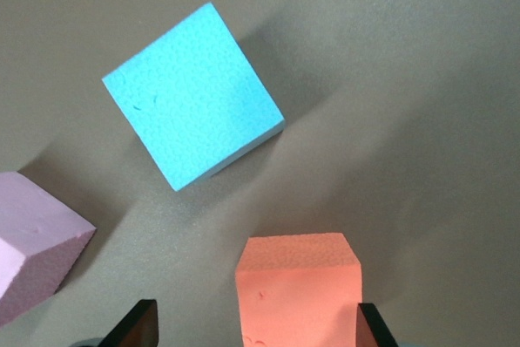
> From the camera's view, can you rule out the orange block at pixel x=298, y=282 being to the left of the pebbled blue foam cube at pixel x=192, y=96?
Yes
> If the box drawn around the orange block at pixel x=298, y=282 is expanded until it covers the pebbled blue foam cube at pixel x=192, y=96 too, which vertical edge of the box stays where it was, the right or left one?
Right
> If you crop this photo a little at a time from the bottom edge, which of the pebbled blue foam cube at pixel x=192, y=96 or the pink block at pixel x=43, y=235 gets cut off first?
The pink block
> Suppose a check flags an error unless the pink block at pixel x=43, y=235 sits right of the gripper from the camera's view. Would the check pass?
No
